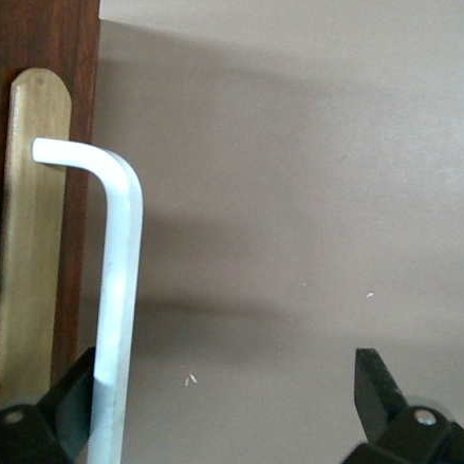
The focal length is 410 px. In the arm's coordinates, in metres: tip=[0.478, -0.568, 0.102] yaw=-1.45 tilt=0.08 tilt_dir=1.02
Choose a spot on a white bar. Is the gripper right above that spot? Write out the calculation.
White bar: pixel (113, 304)
Spot straight below the gripper: (255, 301)
Offset right in the picture: about -0.031 m
Offset up in the picture: about 0.036 m
Picture right, in the arm's axes = (cos(yaw), sin(yaw)) = (cos(-1.45), sin(-1.45)) = (0.121, -0.993)
Picture up, in the arm's axes = (-sin(yaw), cos(yaw)) = (0.993, 0.121)
Move = offset right * picture right + offset up * picture up = -0.031 * (0.121, -0.993) + 0.036 * (0.993, 0.121) = (0.032, 0.035) m
Goal = tip + move = (0.478, -0.568) + (0.032, 0.035) = (0.510, -0.533) m
Length of the move = sqrt(0.032^2 + 0.035^2) = 0.047 m
Lined up (within 0.02 m)? 0.047 >= 0.02, so no
